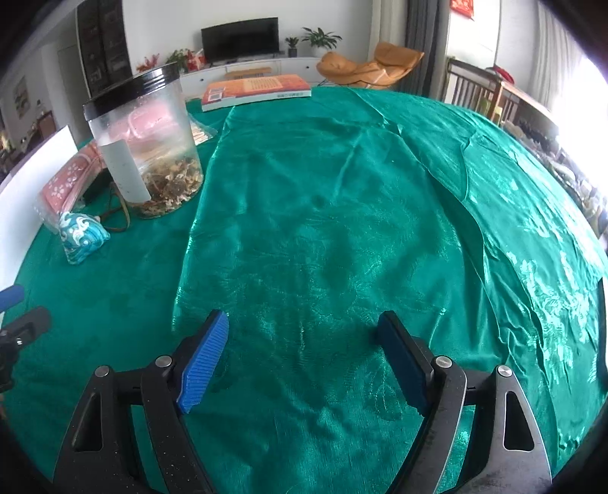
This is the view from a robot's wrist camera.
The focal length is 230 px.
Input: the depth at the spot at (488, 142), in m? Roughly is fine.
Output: 0.30 m
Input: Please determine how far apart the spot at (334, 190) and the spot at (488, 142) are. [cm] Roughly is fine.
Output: 38 cm
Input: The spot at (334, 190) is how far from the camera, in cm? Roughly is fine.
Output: 19 cm
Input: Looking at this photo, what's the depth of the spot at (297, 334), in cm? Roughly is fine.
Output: 12 cm
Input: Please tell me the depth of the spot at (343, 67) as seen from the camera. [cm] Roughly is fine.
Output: 152 cm
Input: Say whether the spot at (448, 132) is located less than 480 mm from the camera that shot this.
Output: yes
